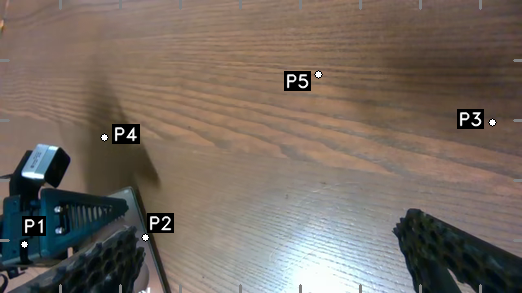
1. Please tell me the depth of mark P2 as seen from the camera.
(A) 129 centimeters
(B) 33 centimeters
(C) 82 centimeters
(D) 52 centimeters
B
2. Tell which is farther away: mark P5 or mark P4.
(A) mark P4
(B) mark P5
A
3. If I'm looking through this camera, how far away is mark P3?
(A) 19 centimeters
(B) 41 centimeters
A
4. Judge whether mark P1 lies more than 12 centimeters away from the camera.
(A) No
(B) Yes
B
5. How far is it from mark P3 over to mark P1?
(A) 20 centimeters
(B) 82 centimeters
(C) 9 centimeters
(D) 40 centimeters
D
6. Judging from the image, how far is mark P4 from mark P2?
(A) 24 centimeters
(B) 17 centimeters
B
